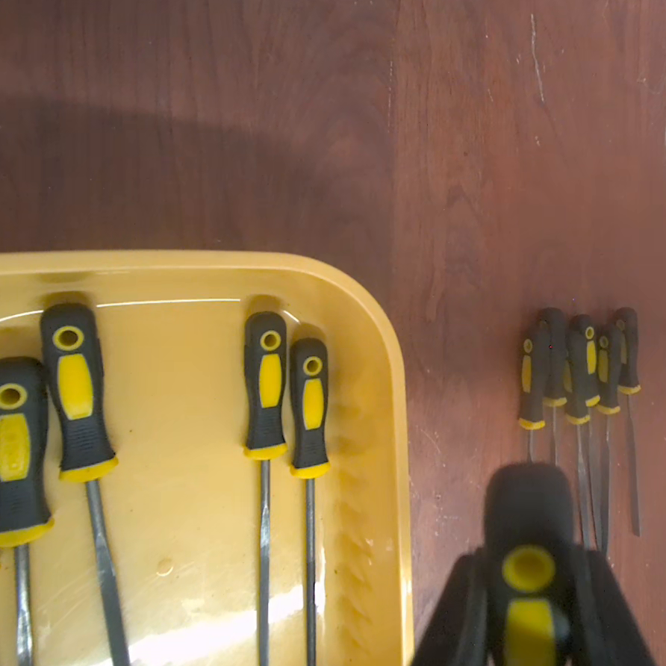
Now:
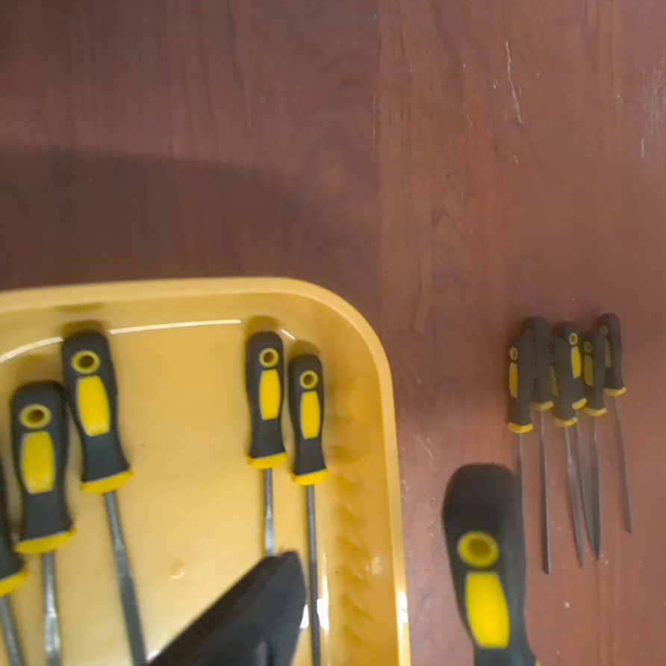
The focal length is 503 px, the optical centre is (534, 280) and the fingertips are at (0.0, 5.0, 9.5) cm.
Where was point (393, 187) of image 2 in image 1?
[408, 163]
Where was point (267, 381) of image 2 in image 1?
[268, 366]
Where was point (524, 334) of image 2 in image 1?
[539, 325]
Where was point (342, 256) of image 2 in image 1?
[352, 233]
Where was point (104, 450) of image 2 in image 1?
[86, 436]
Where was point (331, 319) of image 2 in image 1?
[340, 302]
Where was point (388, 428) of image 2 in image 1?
[399, 422]
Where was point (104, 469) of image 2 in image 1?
[87, 456]
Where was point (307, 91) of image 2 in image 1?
[320, 53]
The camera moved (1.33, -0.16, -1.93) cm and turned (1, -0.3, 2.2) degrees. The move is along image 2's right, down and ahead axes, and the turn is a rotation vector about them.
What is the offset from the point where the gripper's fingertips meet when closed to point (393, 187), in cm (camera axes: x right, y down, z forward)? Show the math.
Match in image 1: (408, 163)
Lens distortion: small
Corrected for the turn = (408, 163) rotated by (-1, 0.3, -2.2) degrees = (407, 177)
Disparity in x = 407 - 393 = 14 px
Pixels from centre = 407 - 534 = -127 px
Depth = (focal length * move right - pixels from centre * move ahead) / disparity = (503 * 1.33 - (-127) * (-1.93)) / 14 = (668.99 - 245.11) / 14 = 423.88 / 14 = 30.3 cm
Right of the camera ≈ -8.5 cm
Down from the camera ≈ -5.2 cm
Offset = (right, down, depth) - fingertips = (-8.5, -5.2, 30.3) - (0.0, 5.0, 9.5) = (-8.5, -10.2, 20.8) cm
Is that point where the fingertips would close? no
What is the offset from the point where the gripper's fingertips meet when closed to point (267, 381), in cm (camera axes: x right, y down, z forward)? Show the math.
Match in image 1: (268, 366)
Lens distortion: small
Corrected for the turn = (268, 366) rotated by (-1, 0.3, -2.2) degrees = (274, 385)
Disparity in x = 274 - 267 = 7 px, too small to triangulate
Depth by eye ≈ 24.1 cm
Right of the camera ≈ -12.8 cm
Down from the camera ≈ 4.5 cm
Offset = (right, down, depth) - fingertips = (-12.8, 4.5, 24.1) - (0.0, 5.0, 9.5) = (-12.8, -0.5, 14.6) cm
Is that point where the fingertips would close? no
